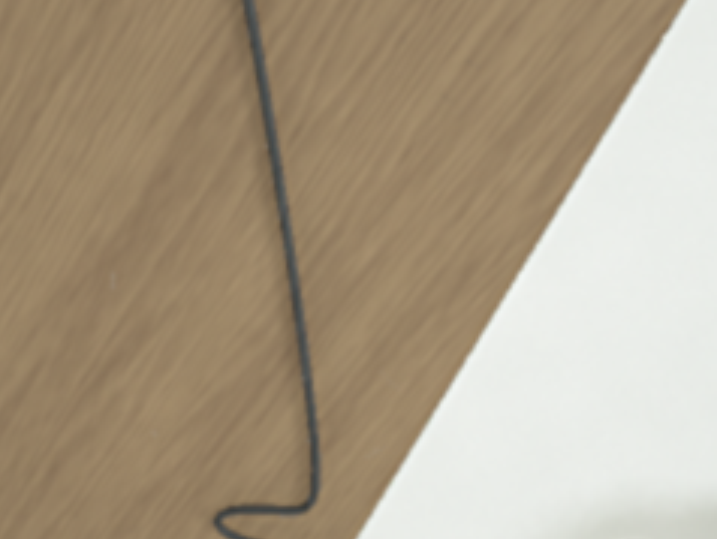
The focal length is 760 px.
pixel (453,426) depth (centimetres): 32.9
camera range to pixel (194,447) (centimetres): 32.4
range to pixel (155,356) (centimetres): 30.6
